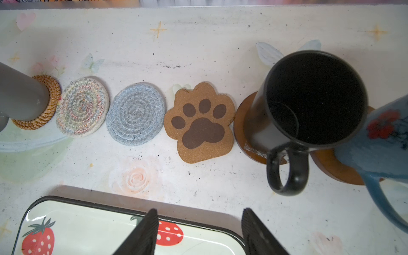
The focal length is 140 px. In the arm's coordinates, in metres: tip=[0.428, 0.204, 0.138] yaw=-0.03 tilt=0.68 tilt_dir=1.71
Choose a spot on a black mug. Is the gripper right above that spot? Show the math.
Black mug: pixel (309, 99)
Spot straight below the gripper: (209, 188)
Gap right in the image ≈ 0.123 m
Gap up in the image ≈ 0.103 m
Image right, in the arm's axes = (cos(yaw), sin(yaw)) = (cos(-0.03), sin(-0.03)) = (1.000, -0.030)
Image up, in the arm's axes = (-sin(yaw), cos(yaw)) = (0.030, 1.000)
Move = gap right × image right + gap up × image up = 0.123 × (1.000, -0.030) + 0.103 × (0.030, 1.000) = (0.126, 0.099) m
Target = tip + move = (0.428, 0.204) + (0.126, 0.099) = (0.554, 0.303) m
Length of the move = √(0.126² + 0.099²) = 0.160 m
Lined up (within 0.02 m)? 0.160 ≥ 0.02, so no
